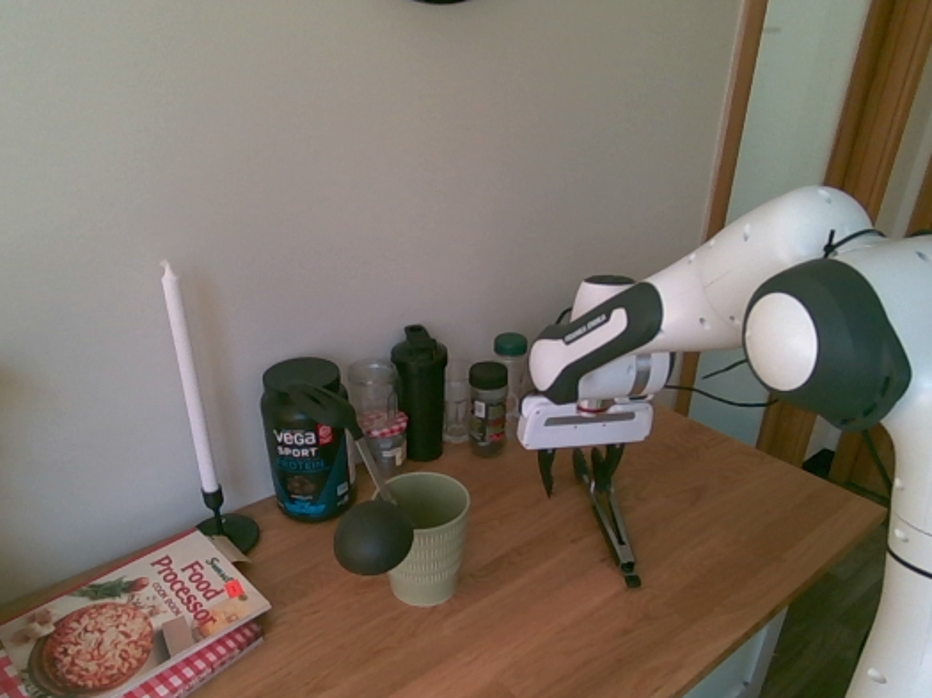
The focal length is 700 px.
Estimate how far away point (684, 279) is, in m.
0.655
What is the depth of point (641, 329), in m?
0.685
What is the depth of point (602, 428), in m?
1.026
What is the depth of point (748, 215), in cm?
59.0
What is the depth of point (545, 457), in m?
1.045
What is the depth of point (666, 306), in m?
0.669
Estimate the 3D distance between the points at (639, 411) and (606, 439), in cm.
6.4
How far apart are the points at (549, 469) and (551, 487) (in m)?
0.034
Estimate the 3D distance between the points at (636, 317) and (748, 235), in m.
0.137
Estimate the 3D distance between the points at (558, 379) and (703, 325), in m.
0.207
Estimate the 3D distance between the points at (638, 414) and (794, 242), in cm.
50.4
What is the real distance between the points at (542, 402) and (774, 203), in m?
0.471
